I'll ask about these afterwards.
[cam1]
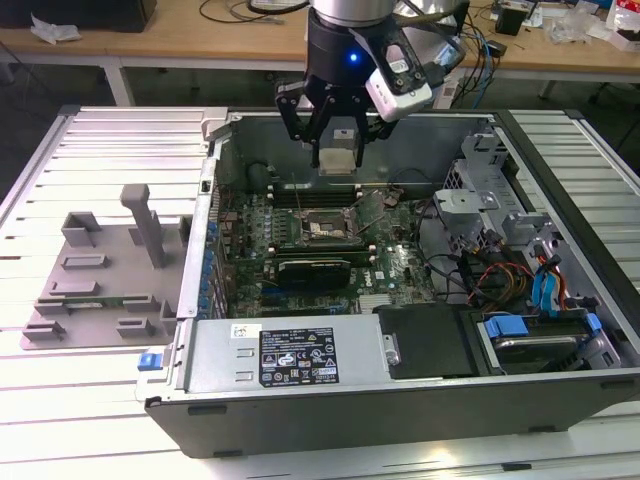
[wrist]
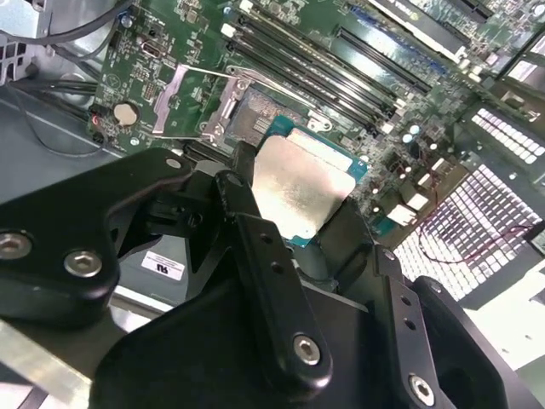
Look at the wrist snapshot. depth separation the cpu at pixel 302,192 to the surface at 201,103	15.1 centimeters
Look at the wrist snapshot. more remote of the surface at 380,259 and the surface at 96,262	the surface at 380,259
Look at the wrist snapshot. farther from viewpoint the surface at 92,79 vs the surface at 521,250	the surface at 92,79
